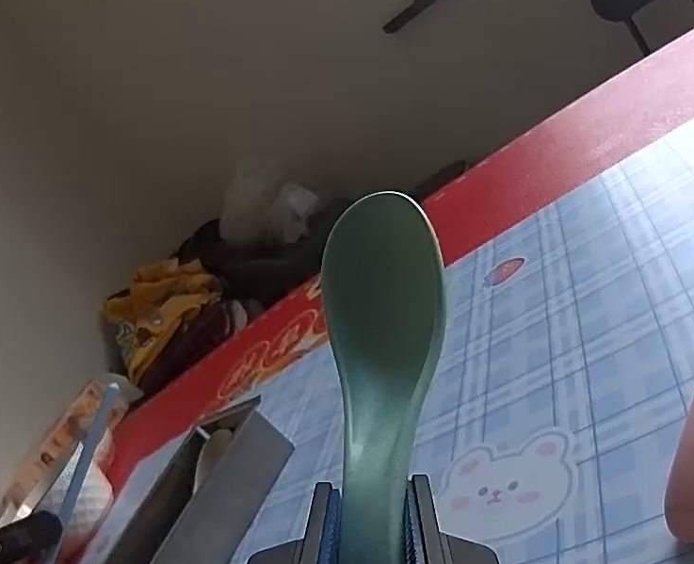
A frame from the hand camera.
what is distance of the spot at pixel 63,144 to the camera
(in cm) Around 137.6 centimetres.
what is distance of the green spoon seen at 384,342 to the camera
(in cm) Around 14.6 centimetres.
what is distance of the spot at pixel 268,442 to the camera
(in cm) Around 34.8 centimetres.
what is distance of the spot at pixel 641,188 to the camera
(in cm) Around 29.9 centimetres.
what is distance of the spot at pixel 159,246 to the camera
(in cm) Around 145.7 centimetres.
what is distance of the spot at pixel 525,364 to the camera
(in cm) Around 25.3 centimetres.
